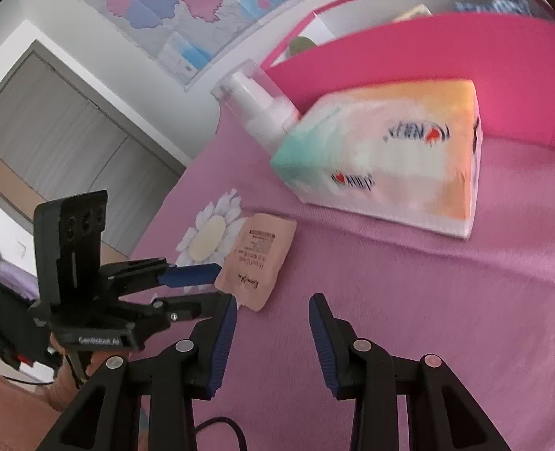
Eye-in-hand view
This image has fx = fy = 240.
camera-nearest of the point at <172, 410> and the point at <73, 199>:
The point at <172, 410>.
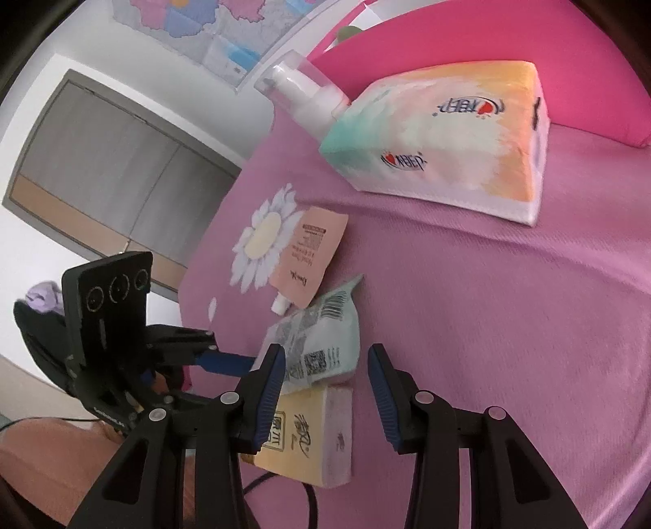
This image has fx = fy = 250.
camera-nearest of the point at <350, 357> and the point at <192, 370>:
The point at <350, 357>.
